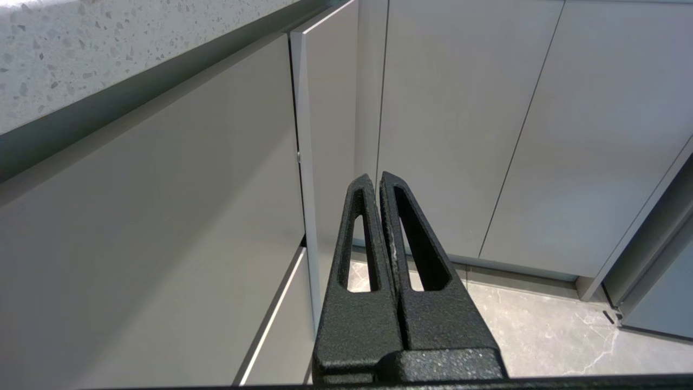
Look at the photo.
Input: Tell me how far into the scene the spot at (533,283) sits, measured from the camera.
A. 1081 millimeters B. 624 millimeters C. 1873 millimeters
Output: A.
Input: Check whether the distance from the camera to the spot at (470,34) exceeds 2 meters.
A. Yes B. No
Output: B.
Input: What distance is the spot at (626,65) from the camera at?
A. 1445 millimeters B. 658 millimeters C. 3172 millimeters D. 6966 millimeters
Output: B.
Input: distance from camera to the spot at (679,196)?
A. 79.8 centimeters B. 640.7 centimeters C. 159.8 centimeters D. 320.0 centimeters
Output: A.
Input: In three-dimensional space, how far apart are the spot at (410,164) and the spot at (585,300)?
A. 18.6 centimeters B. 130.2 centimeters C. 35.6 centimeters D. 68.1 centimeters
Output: D.
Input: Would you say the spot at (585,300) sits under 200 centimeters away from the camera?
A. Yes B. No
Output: A.
